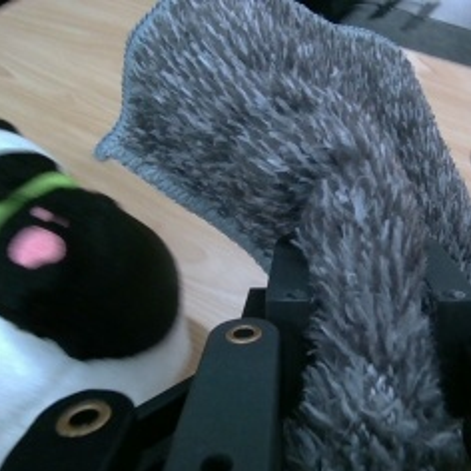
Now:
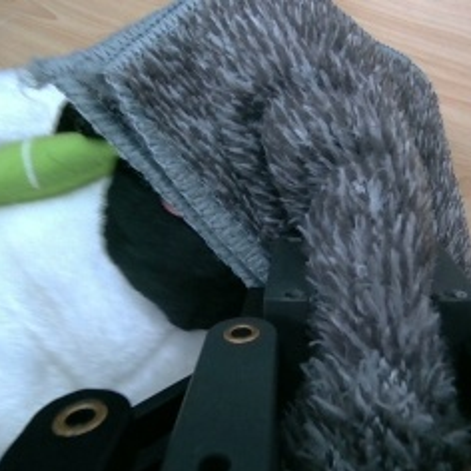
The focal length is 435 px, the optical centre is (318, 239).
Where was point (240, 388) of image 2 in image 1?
on the gripper
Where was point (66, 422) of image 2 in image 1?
on the gripper
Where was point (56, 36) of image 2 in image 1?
[12, 95]
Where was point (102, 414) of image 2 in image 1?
on the gripper
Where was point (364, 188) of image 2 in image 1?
moved
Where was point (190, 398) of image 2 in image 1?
on the gripper
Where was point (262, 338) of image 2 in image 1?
on the gripper
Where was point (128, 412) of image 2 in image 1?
on the gripper
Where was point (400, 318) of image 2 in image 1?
moved
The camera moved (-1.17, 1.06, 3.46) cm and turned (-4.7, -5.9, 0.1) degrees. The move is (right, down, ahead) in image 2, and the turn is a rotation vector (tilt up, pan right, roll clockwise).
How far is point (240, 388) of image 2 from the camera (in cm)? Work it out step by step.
Same point in image 1: it moves with the camera, so can't triangulate
Depth ≈ 5.9 cm
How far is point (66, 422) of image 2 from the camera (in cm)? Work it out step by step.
Same point in image 1: it moves with the camera, so can't triangulate
Depth ≈ 5.6 cm
